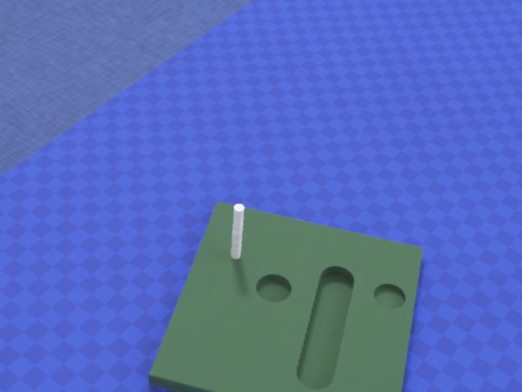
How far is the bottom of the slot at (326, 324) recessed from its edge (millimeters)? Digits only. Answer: 8
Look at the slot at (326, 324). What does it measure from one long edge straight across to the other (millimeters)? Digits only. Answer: 19
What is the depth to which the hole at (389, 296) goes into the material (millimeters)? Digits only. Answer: 4
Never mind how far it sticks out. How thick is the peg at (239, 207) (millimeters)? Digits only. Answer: 5
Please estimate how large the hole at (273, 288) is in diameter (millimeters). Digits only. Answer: 20
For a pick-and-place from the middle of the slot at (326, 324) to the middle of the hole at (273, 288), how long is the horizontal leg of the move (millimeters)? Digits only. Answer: 36
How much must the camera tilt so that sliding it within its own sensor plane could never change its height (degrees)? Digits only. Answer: 44
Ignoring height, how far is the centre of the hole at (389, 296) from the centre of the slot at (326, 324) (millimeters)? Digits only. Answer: 42
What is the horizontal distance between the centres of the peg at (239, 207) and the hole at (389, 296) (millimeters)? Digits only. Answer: 89
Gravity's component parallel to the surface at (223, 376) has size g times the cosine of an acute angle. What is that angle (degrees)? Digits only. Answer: 90
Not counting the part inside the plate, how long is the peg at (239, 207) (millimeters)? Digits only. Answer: 40
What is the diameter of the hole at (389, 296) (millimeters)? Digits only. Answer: 18
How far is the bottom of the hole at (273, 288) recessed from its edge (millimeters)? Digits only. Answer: 5
